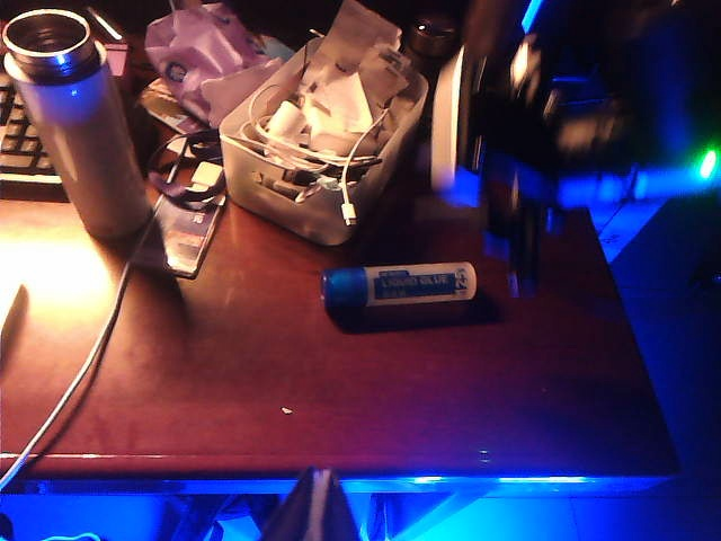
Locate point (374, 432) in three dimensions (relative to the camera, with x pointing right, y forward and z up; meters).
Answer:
(0.004, 0.434, -0.136)

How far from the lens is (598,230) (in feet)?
2.650

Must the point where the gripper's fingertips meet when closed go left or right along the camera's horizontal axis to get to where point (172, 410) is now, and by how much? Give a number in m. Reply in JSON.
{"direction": "left", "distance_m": 0.151}

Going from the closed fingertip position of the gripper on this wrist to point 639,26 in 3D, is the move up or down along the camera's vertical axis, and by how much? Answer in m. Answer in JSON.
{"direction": "up", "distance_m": 0.161}

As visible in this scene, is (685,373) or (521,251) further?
(685,373)

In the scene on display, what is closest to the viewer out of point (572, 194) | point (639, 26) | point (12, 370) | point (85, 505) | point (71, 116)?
point (639, 26)

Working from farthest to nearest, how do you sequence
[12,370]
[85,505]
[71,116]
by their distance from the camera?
[85,505] > [12,370] > [71,116]

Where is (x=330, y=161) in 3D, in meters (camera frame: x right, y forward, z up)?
(-0.037, 0.479, 0.103)

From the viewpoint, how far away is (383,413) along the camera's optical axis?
44.4 cm

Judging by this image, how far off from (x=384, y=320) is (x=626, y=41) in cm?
30.7

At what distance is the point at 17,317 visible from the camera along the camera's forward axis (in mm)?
442

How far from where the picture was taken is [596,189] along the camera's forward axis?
31.8cm

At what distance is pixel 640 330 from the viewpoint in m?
1.503

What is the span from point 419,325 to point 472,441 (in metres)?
0.117

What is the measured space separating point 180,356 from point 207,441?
7.9cm

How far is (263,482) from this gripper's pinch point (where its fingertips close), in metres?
0.347

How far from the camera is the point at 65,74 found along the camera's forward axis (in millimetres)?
358

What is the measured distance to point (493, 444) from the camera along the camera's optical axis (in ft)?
1.455

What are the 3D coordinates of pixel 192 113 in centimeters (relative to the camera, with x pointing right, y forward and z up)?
(-20.1, 58.0, 17.9)

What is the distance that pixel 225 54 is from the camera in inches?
21.40

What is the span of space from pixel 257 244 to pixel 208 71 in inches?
7.67

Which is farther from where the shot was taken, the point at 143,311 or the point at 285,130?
the point at 285,130

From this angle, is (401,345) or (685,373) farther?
(685,373)

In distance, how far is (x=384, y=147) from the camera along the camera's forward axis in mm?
510

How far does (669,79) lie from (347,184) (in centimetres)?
27.0

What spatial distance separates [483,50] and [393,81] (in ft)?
0.599

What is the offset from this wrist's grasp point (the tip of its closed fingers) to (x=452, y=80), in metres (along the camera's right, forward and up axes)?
(0.054, 0.182, 0.141)
